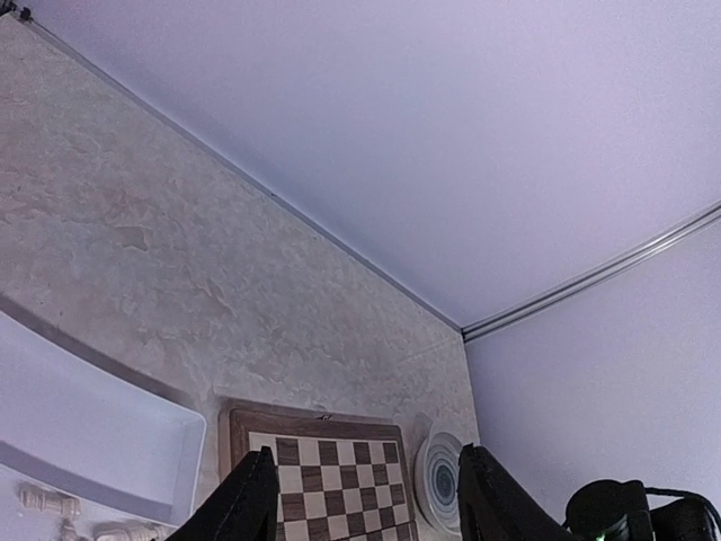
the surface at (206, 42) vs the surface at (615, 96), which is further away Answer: the surface at (615, 96)
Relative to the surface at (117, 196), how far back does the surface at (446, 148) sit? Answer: 19.9 centimeters
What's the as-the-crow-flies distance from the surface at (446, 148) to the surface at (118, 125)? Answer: 45.7 centimeters
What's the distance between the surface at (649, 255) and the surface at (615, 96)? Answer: 47.8 centimeters
